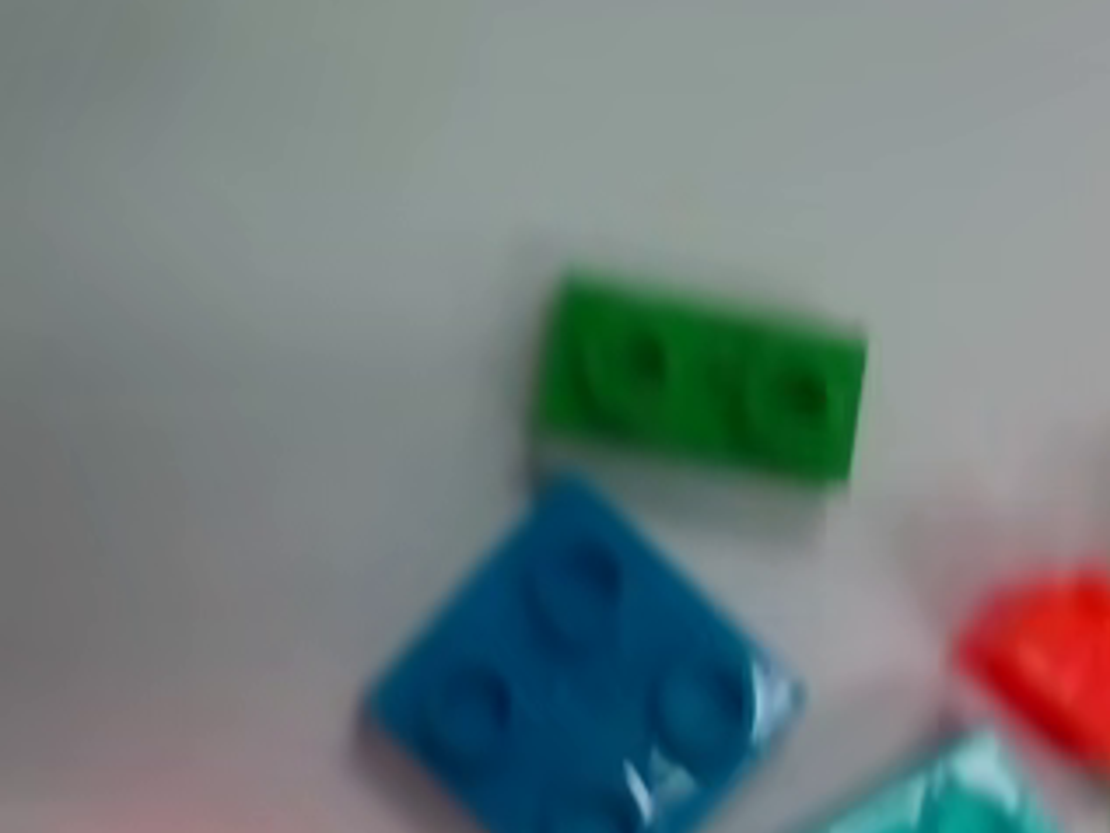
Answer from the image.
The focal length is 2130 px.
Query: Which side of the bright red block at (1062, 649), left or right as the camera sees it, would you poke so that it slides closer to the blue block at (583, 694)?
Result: right
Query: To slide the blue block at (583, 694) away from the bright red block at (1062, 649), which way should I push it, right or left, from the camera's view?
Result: left
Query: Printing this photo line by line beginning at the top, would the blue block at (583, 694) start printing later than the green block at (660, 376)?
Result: yes
